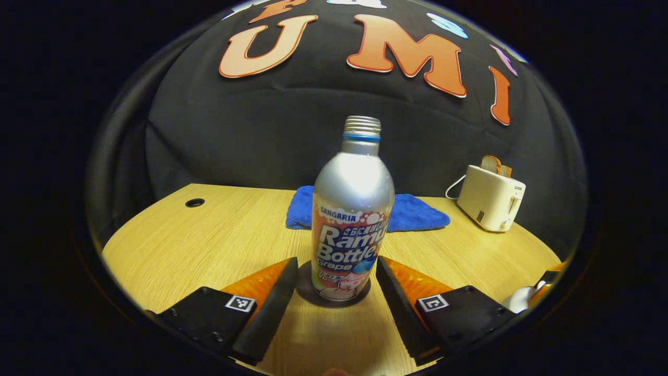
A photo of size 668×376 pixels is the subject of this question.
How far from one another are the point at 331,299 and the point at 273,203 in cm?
27.5

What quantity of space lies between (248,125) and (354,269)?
15.98 inches

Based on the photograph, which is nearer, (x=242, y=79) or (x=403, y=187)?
(x=242, y=79)

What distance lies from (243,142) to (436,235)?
0.50m

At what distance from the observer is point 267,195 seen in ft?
1.29

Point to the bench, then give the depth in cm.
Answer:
[209,235], 21.6 cm

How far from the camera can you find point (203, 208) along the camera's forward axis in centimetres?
28.8

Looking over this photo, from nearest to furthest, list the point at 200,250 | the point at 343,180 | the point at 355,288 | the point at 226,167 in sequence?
1. the point at 343,180
2. the point at 355,288
3. the point at 200,250
4. the point at 226,167

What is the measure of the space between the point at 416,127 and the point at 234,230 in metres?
0.48

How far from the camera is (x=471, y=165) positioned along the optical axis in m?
0.43

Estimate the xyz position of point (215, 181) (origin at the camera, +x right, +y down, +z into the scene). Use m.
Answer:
(-0.350, -0.030, 0.406)

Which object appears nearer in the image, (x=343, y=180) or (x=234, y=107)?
(x=343, y=180)

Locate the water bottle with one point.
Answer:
(353,209)

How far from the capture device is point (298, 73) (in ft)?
0.95

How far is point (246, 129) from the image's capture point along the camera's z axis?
345 millimetres

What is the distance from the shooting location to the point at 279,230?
266 millimetres

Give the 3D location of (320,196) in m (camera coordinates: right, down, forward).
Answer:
(-0.008, 0.004, 0.100)

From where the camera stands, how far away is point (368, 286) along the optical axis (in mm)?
153

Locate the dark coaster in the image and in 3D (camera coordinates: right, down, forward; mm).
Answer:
[308,290], at (-26, 116, 142)

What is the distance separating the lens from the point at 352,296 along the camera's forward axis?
0.13 m
